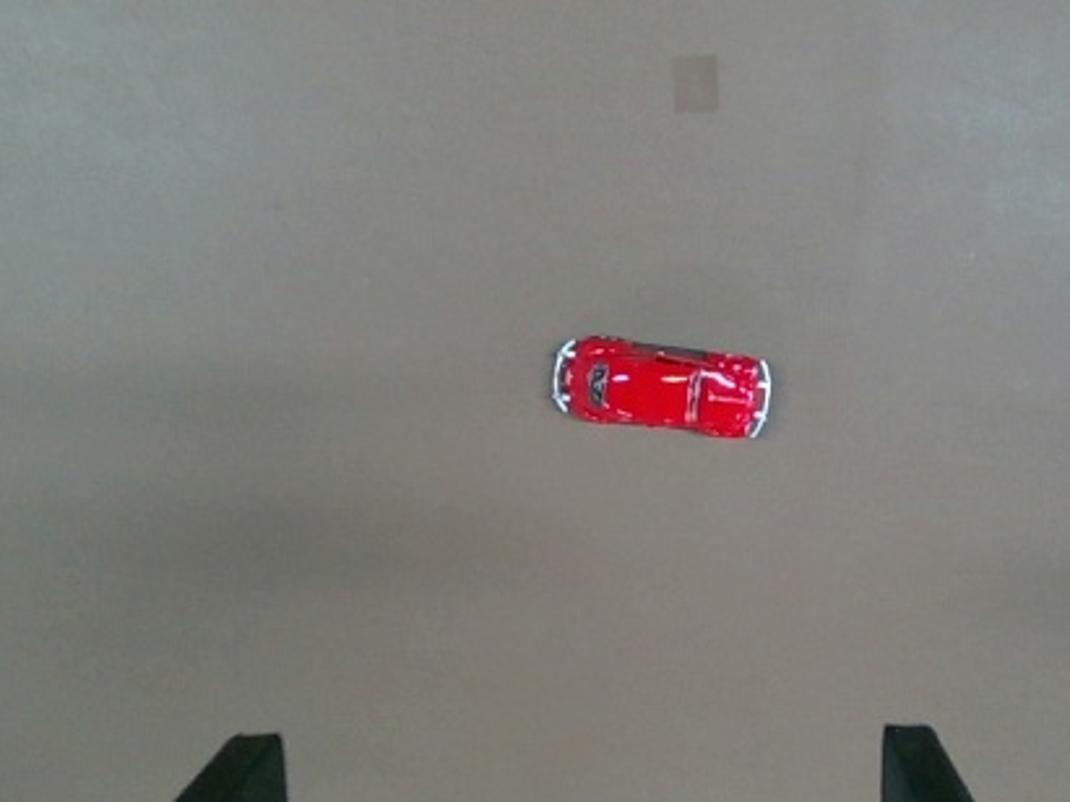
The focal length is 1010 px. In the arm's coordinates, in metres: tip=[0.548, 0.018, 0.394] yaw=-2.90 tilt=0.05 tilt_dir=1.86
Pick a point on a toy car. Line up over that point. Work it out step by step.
Toy car: at (607, 381)
Going straight down, the gripper lands at: (632, 388)
Gap right in the image ≈ -0.014 m
Gap up in the image ≈ 0.003 m
Image right, in the arm's axes = (cos(yaw), sin(yaw)) = (cos(-2.90), sin(-2.90)) = (-0.971, -0.239)
Image up, in the arm's axes = (-sin(yaw), cos(yaw)) = (0.239, -0.971)
Move = gap right × image right + gap up × image up = -0.014 × (-0.971, -0.239) + 0.003 × (0.239, -0.971) = (0.014, 0.000) m
New position = tip + move = (0.548, 0.018) + (0.014, 0.000) = (0.562, 0.018) m
Distance to move = √(0.014² + 0.000²) = 0.014 m
Lined up to begin with (within 0.02 m)? 0.014 < 0.02, so yes
